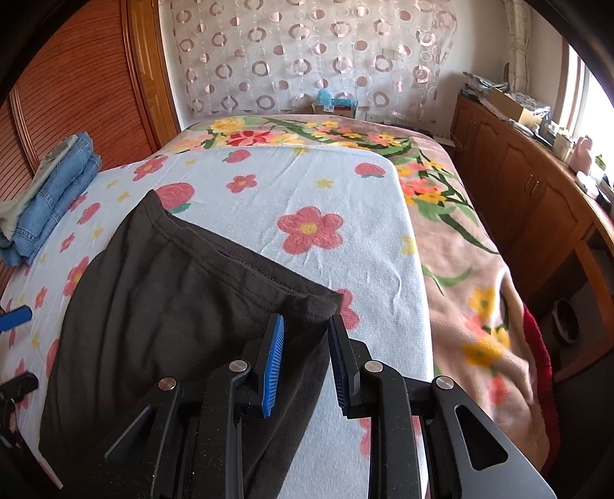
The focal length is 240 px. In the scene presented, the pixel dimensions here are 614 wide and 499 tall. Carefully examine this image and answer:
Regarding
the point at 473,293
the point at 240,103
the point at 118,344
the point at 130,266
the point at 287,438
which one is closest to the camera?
the point at 287,438

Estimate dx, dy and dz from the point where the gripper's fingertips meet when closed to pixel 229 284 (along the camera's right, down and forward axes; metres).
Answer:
(-0.049, -0.024, 0.016)

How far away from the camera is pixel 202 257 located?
0.157 m

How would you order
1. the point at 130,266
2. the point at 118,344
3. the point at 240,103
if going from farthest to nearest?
the point at 240,103, the point at 130,266, the point at 118,344

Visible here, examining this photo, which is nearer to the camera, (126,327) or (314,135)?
(126,327)

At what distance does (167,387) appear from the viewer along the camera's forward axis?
0.063 meters

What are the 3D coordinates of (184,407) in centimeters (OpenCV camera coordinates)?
(-4.1, 4.8, 6.2)

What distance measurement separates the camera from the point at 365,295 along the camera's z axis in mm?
145

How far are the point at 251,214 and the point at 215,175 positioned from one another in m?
0.089

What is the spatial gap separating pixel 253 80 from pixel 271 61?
20.1 cm

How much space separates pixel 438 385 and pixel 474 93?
186.2cm

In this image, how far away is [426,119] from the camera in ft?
4.520

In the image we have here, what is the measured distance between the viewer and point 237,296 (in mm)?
140

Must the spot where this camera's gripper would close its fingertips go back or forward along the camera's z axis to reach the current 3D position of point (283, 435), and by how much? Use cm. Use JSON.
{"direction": "back", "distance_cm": 3.5}

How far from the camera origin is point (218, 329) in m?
0.129

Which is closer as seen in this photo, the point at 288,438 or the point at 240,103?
the point at 288,438

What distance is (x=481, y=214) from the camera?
1152 mm

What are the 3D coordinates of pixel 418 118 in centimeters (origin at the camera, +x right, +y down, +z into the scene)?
(83.7, -108.7, 139.6)

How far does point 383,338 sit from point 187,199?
212mm

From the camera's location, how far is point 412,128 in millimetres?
1466

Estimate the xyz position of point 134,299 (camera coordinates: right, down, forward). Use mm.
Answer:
(-120, 25, 135)

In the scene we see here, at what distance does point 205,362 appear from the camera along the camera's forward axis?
0.380 feet

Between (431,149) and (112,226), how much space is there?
3.680ft

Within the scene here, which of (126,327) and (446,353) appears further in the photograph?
(446,353)

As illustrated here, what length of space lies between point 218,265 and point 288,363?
0.264 feet

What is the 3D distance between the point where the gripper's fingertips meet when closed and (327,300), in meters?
0.022

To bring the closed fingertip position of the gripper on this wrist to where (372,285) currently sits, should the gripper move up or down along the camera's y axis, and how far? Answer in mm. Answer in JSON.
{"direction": "up", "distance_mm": 23}
